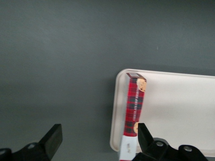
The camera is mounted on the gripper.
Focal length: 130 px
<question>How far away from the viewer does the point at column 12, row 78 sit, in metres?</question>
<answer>0.349m or so.</answer>
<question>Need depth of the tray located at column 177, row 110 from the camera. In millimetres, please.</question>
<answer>Roughly 375mm.</answer>
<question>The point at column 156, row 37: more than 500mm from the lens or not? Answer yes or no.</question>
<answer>No.</answer>
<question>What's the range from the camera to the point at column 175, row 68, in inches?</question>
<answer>The depth is 13.7in.</answer>
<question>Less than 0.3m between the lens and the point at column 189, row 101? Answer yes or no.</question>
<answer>No.</answer>
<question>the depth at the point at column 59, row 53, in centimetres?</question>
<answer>The camera is 33.8cm from the point at column 59, row 53.</answer>
